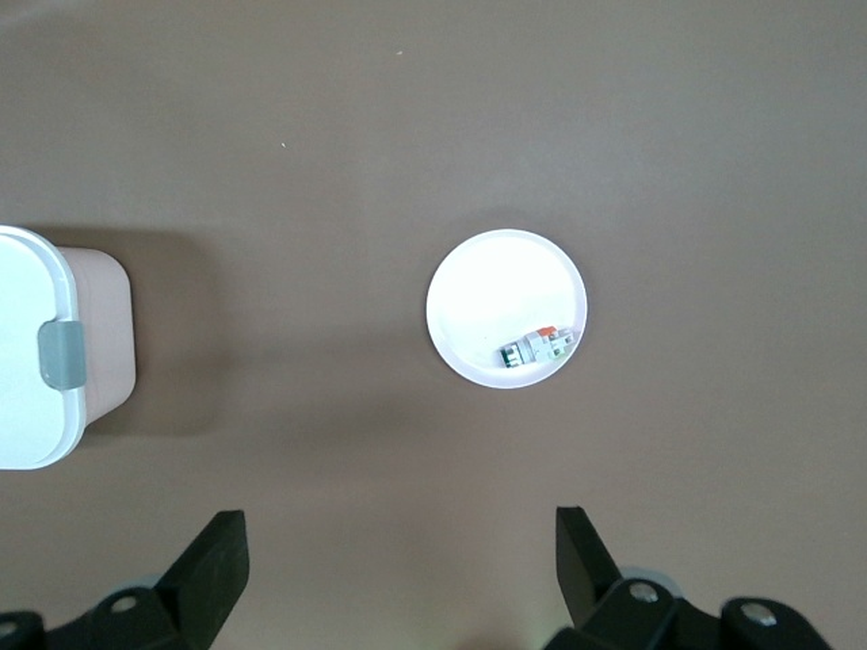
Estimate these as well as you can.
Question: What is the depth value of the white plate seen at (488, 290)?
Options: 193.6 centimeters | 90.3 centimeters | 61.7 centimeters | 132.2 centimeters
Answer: 61.7 centimeters

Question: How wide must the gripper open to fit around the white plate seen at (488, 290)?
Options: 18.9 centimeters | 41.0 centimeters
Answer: 18.9 centimeters

